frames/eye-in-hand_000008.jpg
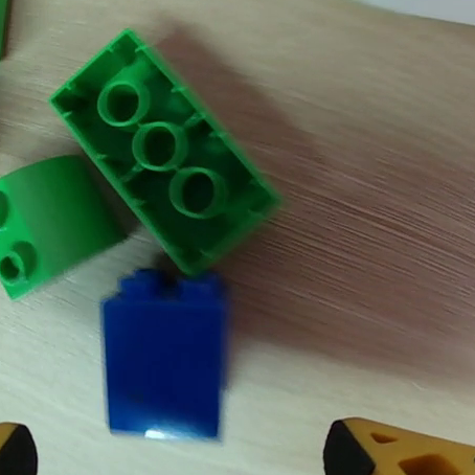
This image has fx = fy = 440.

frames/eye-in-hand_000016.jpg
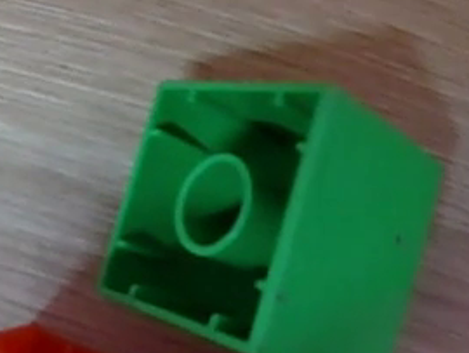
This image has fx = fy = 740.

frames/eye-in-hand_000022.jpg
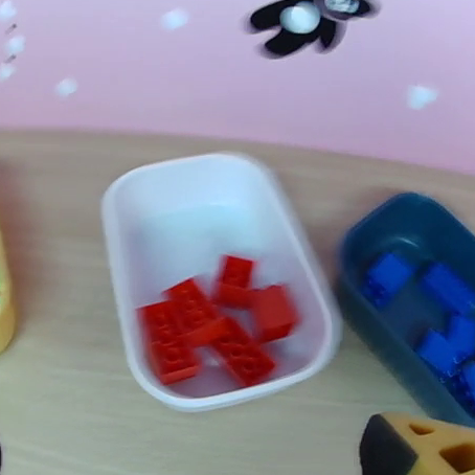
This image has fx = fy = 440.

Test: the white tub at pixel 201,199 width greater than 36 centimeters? No.
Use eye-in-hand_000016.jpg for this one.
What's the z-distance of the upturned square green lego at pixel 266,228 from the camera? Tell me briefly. 8.7 centimeters, roughly.
